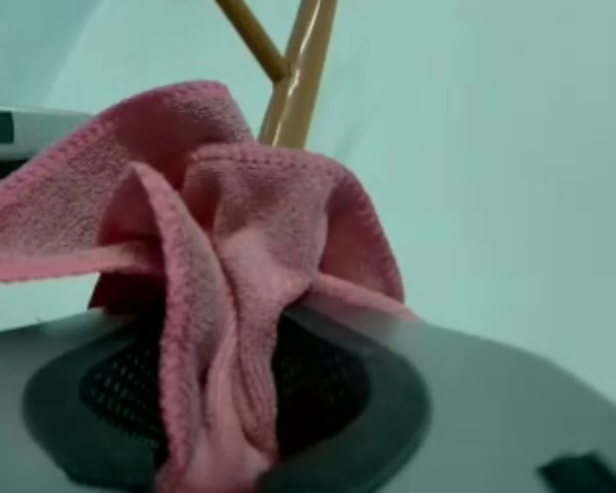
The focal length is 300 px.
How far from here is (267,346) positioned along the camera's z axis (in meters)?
0.104

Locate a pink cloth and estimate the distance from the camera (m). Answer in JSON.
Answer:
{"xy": [212, 237], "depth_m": 0.099}

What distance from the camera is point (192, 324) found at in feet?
0.282

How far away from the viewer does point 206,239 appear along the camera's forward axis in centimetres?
9.4

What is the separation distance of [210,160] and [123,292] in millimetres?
57

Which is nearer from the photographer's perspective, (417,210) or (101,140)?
(101,140)

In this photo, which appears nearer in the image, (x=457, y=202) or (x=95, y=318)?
(x=95, y=318)

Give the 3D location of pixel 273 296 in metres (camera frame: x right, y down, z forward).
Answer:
(-0.011, 0.016, 0.100)

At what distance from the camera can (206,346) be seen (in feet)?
0.309

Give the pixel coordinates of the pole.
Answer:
(307, 48)

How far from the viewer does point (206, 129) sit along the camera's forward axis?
9.0 cm

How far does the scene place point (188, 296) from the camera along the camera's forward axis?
0.083m

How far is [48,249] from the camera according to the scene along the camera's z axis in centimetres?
7.7

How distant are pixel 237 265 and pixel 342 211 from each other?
0.138 ft

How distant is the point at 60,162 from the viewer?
0.242 feet

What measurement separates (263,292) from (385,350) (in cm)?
4.1

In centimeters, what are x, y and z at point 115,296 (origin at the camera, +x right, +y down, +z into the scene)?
(-6.7, 2.2, 9.6)
